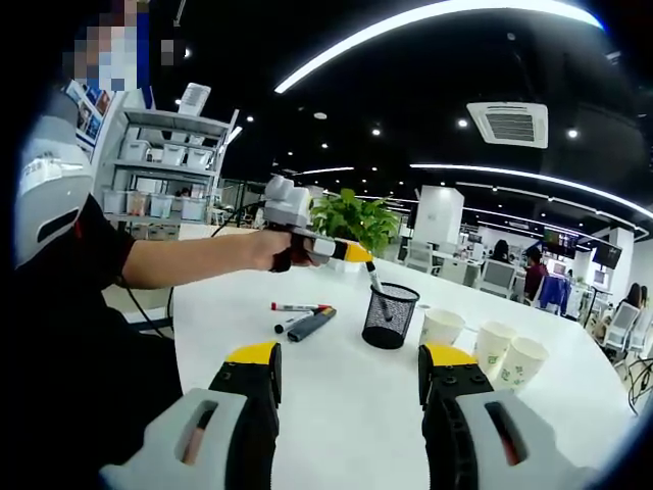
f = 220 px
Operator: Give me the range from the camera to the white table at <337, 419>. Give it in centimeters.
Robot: About 17.5 cm
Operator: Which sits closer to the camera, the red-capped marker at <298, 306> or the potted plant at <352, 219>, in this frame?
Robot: The red-capped marker
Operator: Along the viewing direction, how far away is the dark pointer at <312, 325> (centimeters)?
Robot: About 36.0 cm
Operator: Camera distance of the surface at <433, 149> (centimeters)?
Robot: About 359.2 cm
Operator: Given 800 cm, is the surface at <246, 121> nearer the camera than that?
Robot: Yes
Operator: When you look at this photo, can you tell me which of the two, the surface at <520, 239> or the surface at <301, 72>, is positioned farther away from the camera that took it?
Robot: The surface at <520, 239>
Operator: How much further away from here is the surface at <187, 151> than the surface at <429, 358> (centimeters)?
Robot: About 168.2 cm
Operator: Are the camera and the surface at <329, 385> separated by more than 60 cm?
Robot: No
